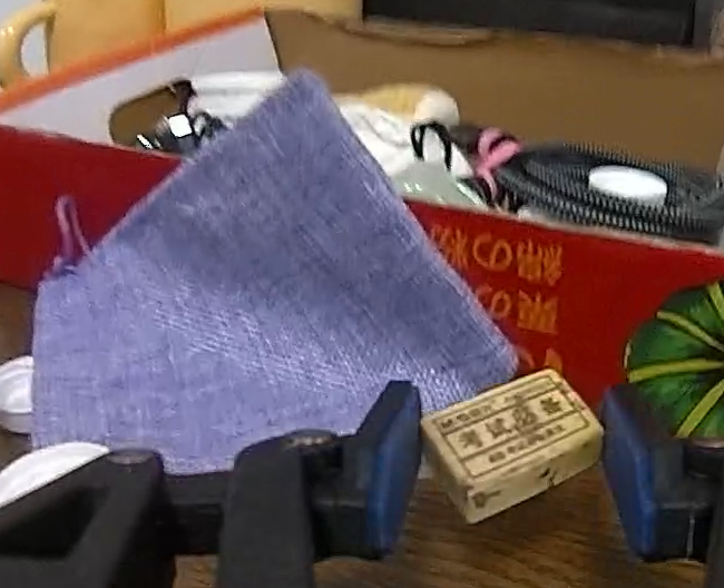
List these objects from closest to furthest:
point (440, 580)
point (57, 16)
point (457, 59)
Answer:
point (440, 580) < point (457, 59) < point (57, 16)

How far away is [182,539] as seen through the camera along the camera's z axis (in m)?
0.098

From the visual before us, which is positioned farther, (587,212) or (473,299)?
(587,212)

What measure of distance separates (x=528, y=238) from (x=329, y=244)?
0.174 feet

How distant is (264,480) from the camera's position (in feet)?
0.300

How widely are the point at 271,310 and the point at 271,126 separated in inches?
2.31

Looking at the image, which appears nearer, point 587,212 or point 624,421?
point 624,421

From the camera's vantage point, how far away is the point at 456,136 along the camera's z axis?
12.20 inches

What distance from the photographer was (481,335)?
214 mm

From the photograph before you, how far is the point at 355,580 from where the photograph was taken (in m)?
0.192

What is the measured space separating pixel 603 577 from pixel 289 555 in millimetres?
134

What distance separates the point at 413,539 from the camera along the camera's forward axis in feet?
0.663

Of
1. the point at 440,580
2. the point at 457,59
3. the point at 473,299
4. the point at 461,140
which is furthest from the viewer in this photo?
the point at 457,59

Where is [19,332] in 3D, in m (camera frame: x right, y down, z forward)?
(-0.129, 0.017, 0.292)

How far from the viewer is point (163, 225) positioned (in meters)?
0.249

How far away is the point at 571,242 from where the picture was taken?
0.642 feet

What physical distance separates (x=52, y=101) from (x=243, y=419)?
18.2cm

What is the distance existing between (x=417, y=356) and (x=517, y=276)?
0.038 metres

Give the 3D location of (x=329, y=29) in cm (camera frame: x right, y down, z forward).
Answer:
(-2.1, -14.7, 45.0)

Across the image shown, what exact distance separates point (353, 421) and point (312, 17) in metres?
0.297

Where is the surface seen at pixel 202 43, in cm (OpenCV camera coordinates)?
(-8.7, -12.9, 41.9)

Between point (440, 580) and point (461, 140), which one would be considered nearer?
point (440, 580)

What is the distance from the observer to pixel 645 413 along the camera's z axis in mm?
116
